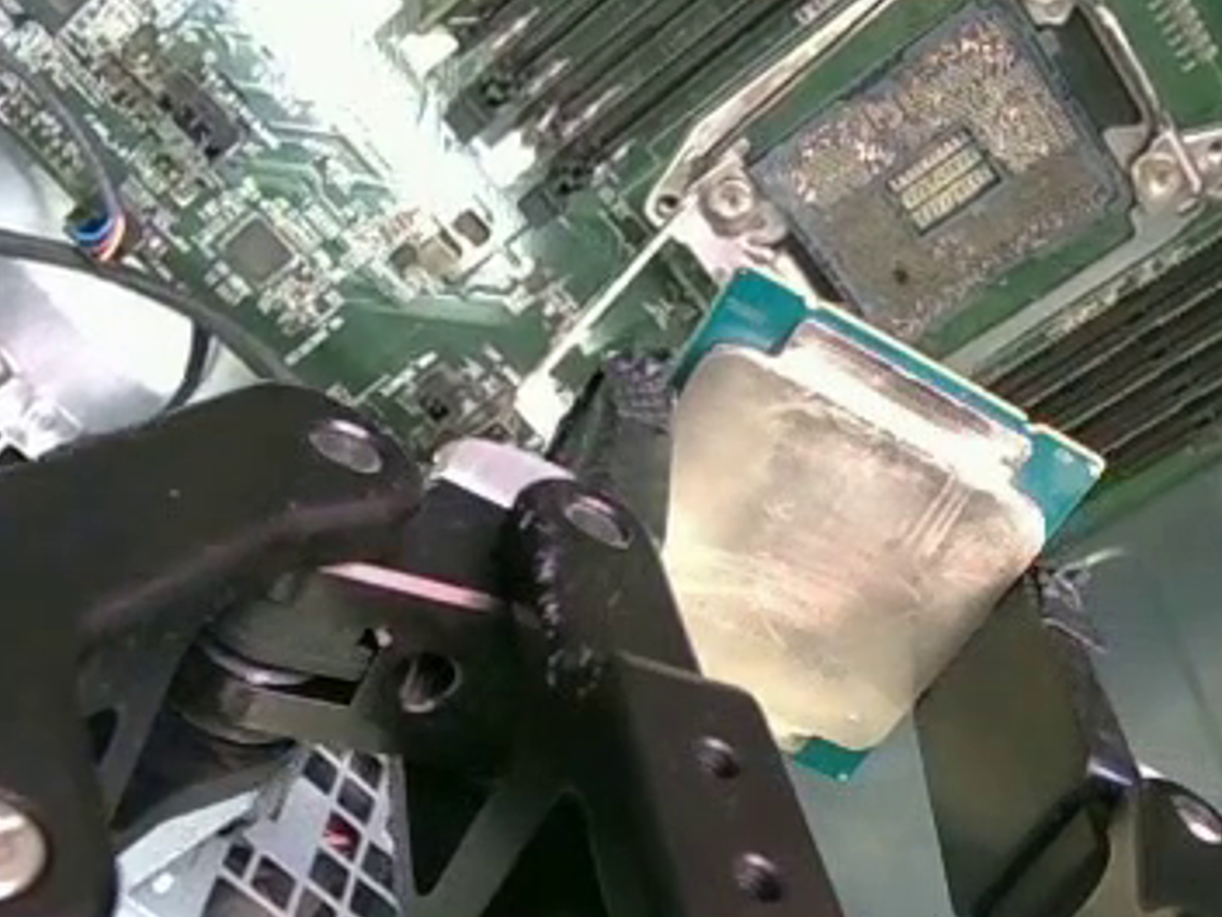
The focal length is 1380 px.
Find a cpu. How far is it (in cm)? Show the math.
Location: (852, 536)
Endpoints: (671, 382), (973, 627)
Span in pixels = sqrt((973 - 671)^2 + (627 - 382)^2) = 389 px
Actual span: about 4.3 cm
Distance = focal length * actual span / span in pixels = 1380 * 4.3 / 389 = 15.3 cm
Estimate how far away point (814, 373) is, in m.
0.137
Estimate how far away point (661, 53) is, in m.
0.259
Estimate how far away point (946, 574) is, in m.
0.148
